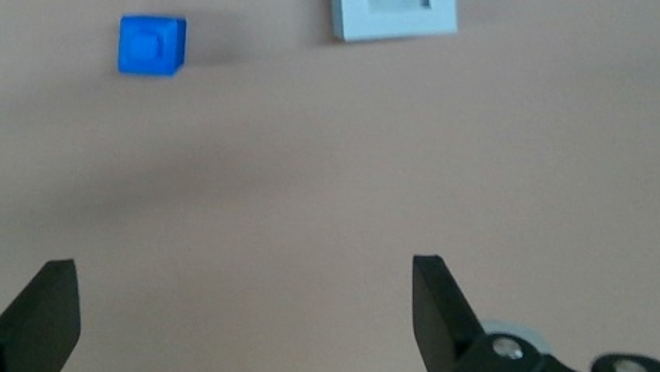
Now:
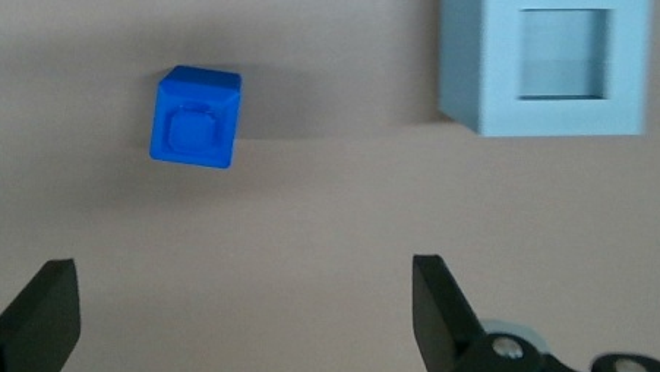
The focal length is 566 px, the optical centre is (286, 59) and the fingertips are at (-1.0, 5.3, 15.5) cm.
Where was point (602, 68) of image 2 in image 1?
out of view
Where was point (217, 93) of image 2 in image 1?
[163, 22]
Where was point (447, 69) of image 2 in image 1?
[332, 2]
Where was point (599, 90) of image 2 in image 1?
[427, 3]
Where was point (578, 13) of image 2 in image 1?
out of view
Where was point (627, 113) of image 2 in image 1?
[445, 17]
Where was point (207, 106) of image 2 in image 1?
[155, 31]
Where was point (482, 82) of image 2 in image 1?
[342, 2]
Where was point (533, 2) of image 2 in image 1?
out of view
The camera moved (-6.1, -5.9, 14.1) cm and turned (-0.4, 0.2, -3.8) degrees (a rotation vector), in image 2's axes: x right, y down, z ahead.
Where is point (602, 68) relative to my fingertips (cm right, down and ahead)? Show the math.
Match in image 1: out of view, so can't triangulate
Depth by eye ≈ 31.1 cm
Right of the camera = (x - centre x) * depth / focal length = (602 - 286) * 31.1 / 566 = 17.4 cm
Down from the camera = (y - centre y) * depth / focal length = (68 - 59) * 31.1 / 566 = 0.5 cm
Offset = (right, down, depth) - fingertips = (17.4, 0.5, 31.1) - (-1.0, 5.3, 15.5) = (18.4, -4.8, 15.6) cm
Would the fingertips close on that exact spot? no
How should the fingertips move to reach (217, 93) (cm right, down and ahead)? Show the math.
Match in image 1: (163, 22)
Lens distortion: small
Without the rotation = (163, 22) rotated by (0.4, -0.2, 3.8) degrees = (164, 10)
Disparity in y = 10 - 93 = -83 px
Pixels from centre = 10 - 59 = -49 px
Depth = (focal length * move down - pixels from centre * move ahead) / disparity = (566 * (-5.9) - (-49) * 14.1) / (-83) = (-3339.4 - (-690.9)) / (-83) = -2648.5 / (-83) = 31.9 cm
Right of the camera = (x - centre x) * depth / focal length = (217 - 286) * 31.9 / 566 = -3.9 cm
Down from the camera = (y - centre y) * depth / focal length = (93 - 59) * 31.9 / 566 = 1.9 cm
Offset = (right, down, depth) - fingertips = (-3.9, 1.9, 31.9) - (-1.0, 5.3, 15.5) = (-2.9, -3.4, 16.4) cm
Would the fingertips close on that exact spot? no
